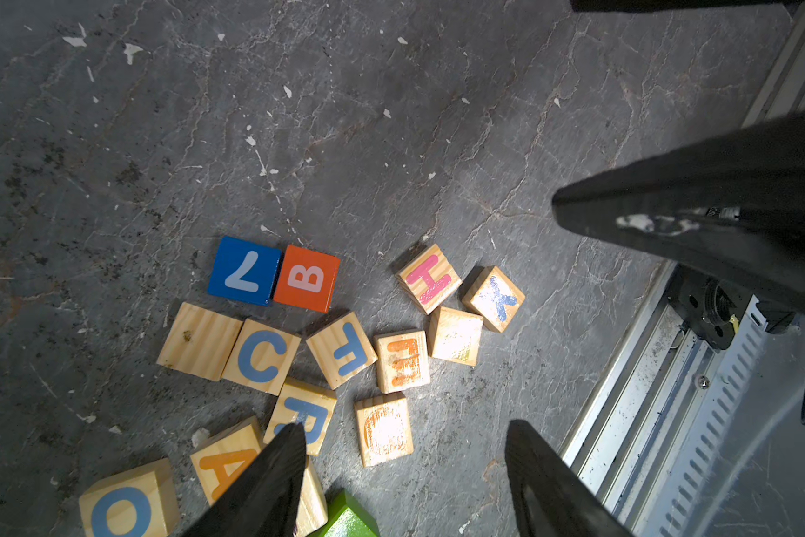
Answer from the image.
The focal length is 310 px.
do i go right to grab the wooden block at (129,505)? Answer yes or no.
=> No.
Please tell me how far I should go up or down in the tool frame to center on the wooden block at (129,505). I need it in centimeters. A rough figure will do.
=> Down 7 centimeters.
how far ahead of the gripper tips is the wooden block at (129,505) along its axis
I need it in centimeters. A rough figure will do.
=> 2 centimeters.
